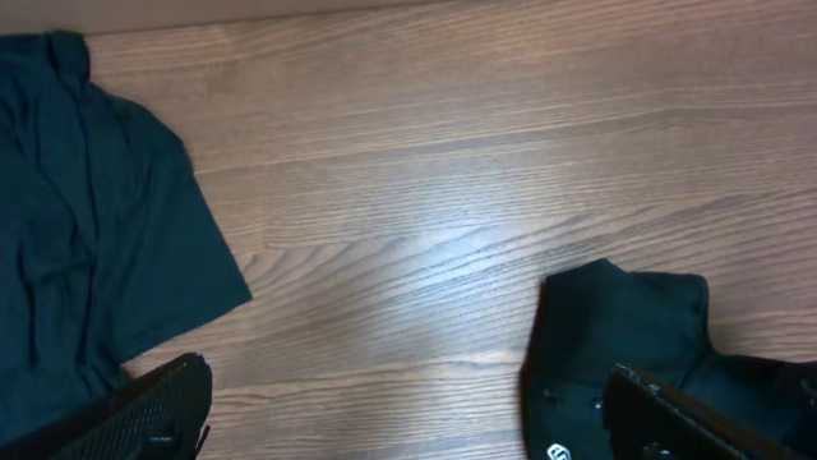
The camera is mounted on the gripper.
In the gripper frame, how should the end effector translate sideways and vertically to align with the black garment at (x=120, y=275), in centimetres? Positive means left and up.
+27.3, -13.6

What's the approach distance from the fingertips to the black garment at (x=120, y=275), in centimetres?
25.8

